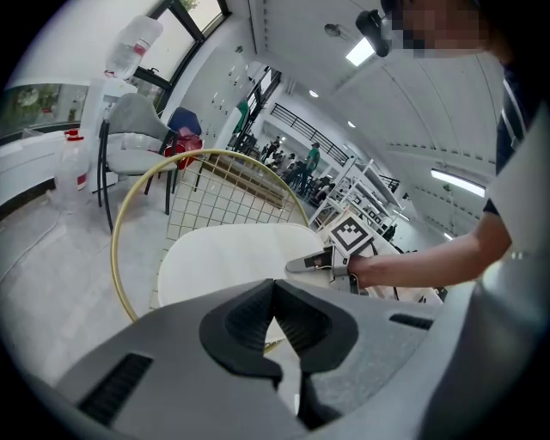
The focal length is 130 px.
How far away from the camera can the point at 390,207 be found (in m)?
3.374

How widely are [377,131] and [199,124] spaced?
3.868m

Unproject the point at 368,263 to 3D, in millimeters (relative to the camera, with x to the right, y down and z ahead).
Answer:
(181, 86, 210)

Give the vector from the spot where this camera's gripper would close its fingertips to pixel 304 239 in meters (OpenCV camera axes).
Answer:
(0.071, 0.000, 0.215)

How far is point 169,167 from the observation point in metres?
0.659

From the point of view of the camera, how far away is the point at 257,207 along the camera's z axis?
2.138m

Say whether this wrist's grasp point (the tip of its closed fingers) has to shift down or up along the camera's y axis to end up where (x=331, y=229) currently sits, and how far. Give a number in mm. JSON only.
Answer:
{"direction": "up", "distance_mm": 31}

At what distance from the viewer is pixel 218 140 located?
87.89 inches

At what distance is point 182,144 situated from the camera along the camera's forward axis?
3.433 feet

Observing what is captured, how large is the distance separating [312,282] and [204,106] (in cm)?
213.8

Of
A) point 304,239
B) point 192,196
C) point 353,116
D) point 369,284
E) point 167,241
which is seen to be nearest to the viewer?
point 369,284

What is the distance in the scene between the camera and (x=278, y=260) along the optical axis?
1.001 ft

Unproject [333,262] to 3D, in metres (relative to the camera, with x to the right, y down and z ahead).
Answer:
(0.111, 0.082, 0.221)

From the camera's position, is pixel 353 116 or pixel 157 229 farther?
pixel 353 116

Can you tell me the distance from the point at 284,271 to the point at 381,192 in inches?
173.80

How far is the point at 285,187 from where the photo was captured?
481 mm

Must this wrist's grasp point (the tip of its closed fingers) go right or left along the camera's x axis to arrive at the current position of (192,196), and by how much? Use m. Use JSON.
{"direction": "left", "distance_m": 0.936}

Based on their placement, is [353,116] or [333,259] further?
[353,116]

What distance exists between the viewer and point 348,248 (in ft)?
0.707

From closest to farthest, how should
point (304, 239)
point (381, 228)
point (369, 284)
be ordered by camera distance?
1. point (369, 284)
2. point (304, 239)
3. point (381, 228)

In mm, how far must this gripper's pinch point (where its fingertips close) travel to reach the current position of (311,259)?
169

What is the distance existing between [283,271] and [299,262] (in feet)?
0.159

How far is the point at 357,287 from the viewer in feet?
0.676

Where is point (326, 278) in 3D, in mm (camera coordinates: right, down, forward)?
(117, 136, 265)

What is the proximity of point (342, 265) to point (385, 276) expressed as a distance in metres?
0.099

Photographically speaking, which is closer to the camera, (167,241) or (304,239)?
(304,239)

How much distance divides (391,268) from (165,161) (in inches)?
20.47
